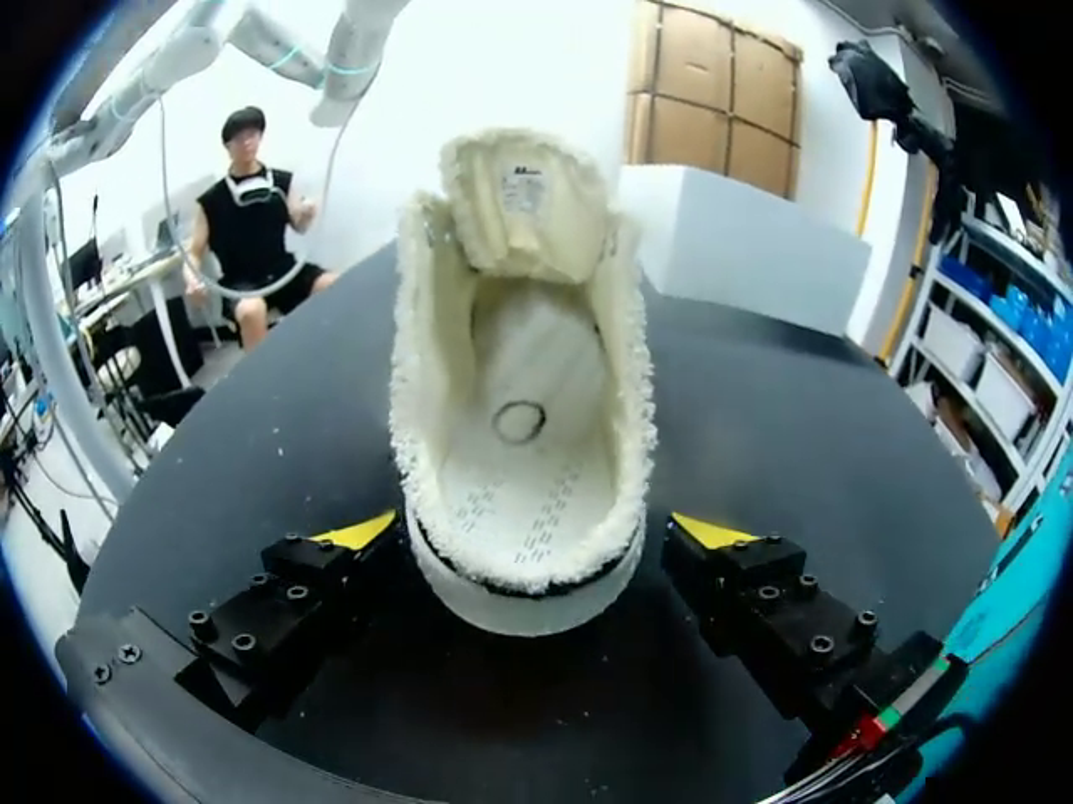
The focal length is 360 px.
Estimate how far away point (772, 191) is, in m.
1.101
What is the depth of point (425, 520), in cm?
7.1
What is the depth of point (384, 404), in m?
0.173
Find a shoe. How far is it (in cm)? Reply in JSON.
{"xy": [490, 511], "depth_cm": 11.4}
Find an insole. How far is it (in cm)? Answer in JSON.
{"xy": [527, 484], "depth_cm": 12.5}
